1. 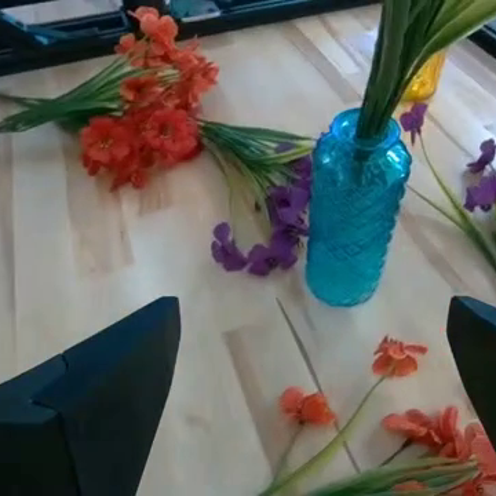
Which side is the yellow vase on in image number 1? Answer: right
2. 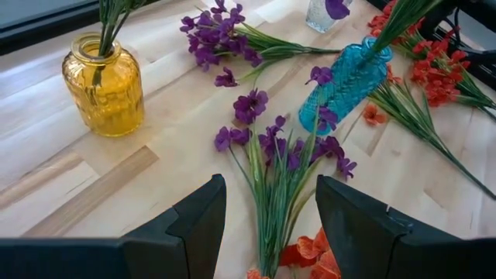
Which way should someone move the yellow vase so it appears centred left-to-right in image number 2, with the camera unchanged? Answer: right
